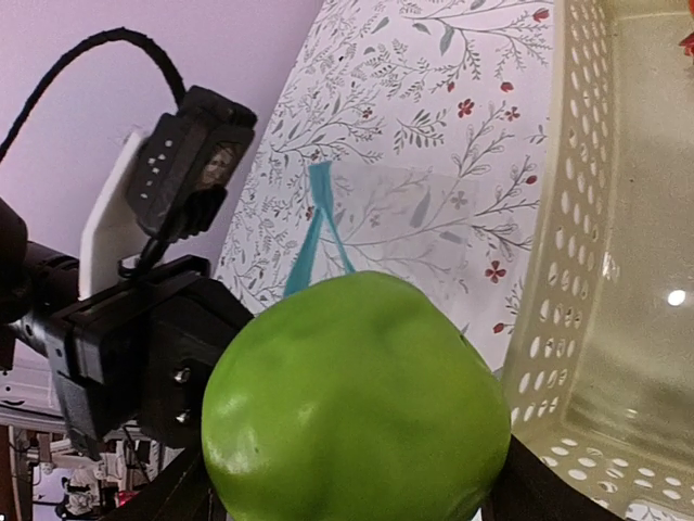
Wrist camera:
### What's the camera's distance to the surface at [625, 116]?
about 0.168m

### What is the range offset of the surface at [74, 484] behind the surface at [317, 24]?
about 1.664m

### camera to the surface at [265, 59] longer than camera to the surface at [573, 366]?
yep

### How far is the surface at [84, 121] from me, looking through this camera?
about 0.448m

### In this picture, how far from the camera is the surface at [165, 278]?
about 0.150m

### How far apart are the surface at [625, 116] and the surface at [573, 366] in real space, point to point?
about 0.150m

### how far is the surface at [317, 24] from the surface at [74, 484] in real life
about 3.742m

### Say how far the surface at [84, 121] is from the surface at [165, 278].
about 0.499m

